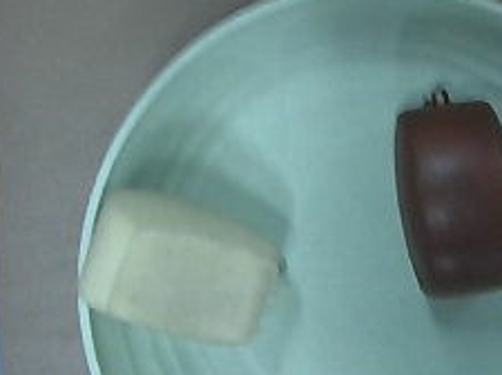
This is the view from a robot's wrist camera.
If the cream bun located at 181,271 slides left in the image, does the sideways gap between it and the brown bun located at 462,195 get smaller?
no

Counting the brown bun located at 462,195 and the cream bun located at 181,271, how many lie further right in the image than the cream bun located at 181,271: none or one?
one

